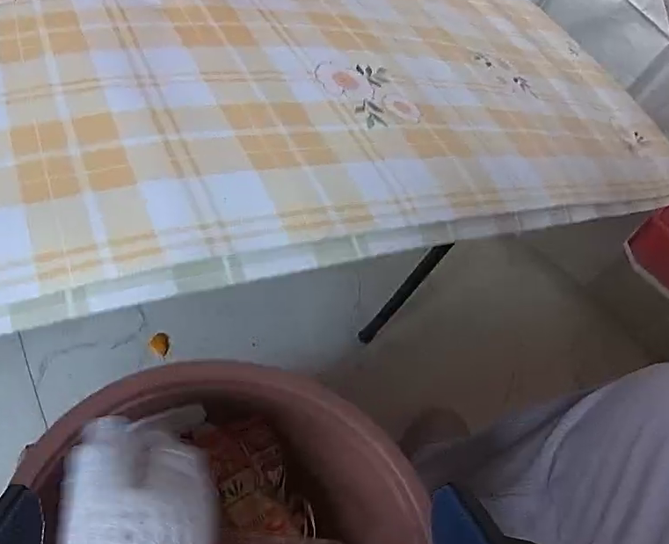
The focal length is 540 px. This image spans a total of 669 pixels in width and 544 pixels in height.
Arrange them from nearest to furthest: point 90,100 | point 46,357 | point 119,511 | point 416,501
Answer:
point 119,511 < point 90,100 < point 416,501 < point 46,357

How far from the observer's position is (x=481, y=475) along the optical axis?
1.499ft

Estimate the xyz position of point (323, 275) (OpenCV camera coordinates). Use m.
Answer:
(-0.017, 0.006, 0.883)

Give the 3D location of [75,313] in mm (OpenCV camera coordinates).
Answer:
(-94, 14, 182)

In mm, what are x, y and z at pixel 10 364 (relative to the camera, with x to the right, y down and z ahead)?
(-412, 112, 597)

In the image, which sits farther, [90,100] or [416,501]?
[416,501]

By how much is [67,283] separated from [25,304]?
0.02 m

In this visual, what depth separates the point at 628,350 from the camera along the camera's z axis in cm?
113.1

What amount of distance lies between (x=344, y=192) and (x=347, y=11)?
8.20 inches

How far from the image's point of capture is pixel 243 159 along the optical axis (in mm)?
248

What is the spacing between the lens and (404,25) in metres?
0.42

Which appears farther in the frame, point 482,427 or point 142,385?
point 482,427

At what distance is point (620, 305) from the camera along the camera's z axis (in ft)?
3.61

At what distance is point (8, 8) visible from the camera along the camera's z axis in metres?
0.26

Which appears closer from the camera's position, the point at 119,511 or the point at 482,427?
the point at 119,511

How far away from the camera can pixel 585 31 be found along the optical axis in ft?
2.67

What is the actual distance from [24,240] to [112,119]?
0.262 feet

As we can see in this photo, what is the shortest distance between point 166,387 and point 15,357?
1.484 ft

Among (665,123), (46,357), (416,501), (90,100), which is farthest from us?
(665,123)

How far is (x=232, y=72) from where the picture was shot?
0.940 ft

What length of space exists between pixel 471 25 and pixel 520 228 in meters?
0.27

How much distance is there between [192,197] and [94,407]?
127 millimetres

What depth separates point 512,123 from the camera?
391mm
